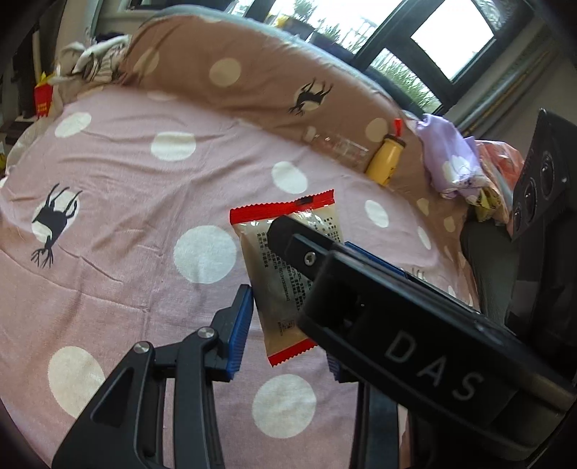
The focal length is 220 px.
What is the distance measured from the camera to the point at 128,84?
0.997 feet

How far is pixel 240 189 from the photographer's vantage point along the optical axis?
29.4 cm

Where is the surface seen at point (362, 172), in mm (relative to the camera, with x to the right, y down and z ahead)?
(187, -161, 525)

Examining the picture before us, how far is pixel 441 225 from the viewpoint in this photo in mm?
688

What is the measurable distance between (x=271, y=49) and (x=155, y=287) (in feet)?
1.62

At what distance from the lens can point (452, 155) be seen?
0.53m

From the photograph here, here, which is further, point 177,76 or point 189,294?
point 177,76

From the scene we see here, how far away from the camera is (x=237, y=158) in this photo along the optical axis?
0.32m

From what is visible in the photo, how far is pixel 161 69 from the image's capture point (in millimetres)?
319

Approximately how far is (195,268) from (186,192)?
0.10 metres

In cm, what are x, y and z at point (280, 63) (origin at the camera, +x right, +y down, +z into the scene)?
(-2.1, -37.7, 37.6)

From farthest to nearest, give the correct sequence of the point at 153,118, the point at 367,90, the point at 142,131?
the point at 367,90 → the point at 153,118 → the point at 142,131

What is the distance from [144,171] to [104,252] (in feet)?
0.39

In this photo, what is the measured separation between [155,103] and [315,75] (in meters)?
0.34

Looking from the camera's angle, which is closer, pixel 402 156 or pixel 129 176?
pixel 129 176

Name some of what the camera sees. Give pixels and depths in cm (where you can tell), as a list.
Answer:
- red carton [42, 97]
- pink polka-dot bedspread [119, 173]: 20.8 cm

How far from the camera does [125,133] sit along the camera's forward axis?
0.776ft

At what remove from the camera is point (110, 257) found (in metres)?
0.17
